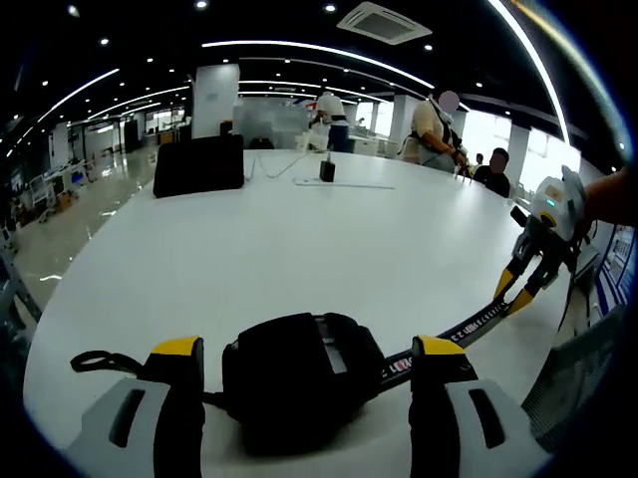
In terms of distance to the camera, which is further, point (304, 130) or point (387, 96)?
point (387, 96)

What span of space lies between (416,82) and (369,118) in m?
1.869

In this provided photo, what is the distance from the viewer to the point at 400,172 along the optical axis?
892 millimetres

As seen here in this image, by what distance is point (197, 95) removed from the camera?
11.122 ft

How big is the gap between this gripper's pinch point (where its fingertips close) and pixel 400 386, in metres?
0.097

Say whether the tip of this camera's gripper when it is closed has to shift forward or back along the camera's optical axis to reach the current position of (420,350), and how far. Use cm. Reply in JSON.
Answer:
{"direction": "back", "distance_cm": 3.2}

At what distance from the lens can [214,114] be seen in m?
3.884

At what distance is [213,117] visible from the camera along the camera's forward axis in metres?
3.911

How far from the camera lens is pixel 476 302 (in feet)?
0.723

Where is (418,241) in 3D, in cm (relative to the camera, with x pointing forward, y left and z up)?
(34.5, -18.3, 0.1)

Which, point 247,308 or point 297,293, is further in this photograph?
point 297,293

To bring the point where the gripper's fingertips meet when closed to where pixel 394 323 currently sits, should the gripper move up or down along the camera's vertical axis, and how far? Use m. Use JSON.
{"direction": "down", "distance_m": 0.025}

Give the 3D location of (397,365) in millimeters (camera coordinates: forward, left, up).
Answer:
(141, -67, -101)

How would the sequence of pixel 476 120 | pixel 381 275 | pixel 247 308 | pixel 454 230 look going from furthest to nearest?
pixel 476 120 → pixel 454 230 → pixel 381 275 → pixel 247 308

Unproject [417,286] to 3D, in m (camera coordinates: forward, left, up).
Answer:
(0.245, -0.131, -0.057)

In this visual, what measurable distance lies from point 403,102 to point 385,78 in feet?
3.967

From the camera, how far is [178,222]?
1.028 ft

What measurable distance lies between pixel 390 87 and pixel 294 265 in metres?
6.696

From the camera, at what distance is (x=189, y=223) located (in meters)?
0.314

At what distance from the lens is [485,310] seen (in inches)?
7.49

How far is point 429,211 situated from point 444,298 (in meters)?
0.334

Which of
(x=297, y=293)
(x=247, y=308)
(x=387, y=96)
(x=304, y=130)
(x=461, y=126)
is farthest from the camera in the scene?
(x=387, y=96)

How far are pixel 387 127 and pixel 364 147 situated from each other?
9.147ft

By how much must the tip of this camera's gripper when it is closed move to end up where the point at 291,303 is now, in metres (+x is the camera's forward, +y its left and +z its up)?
(0.093, 0.028, -0.004)

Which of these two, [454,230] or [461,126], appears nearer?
[454,230]

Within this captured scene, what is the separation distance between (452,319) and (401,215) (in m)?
0.283

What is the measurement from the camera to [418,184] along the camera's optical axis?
0.737 meters
